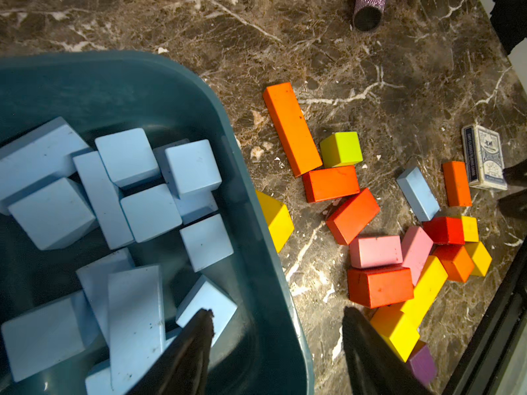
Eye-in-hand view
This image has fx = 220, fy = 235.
Toward which side of the picture must the lime-green cube at <340, 147> be pushed to come into line with the gripper?
=> Left
When the lime-green cube at <340, 147> is moved over to the dark teal tray at <111, 92>, does it end up farther from the camera or closer to it?
=> Closer
which way do i move the gripper sideways to line up with the dark teal tray at <111, 92>?
=> Left
